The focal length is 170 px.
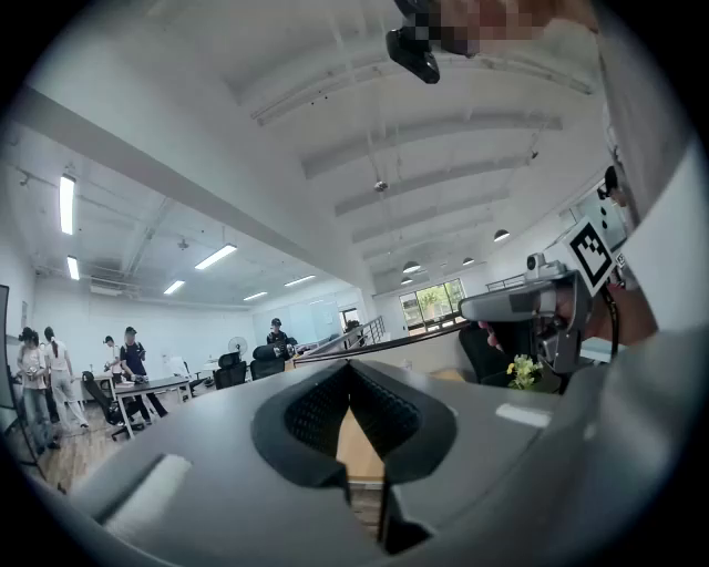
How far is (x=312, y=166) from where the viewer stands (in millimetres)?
2294

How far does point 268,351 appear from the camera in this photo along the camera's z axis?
70.11 inches

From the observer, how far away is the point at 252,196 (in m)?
1.122

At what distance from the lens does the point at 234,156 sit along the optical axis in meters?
0.939

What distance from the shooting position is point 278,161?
61.69 inches

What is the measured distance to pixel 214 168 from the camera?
77.1cm

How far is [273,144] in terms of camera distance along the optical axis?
58.21 inches

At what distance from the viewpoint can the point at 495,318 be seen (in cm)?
12.1
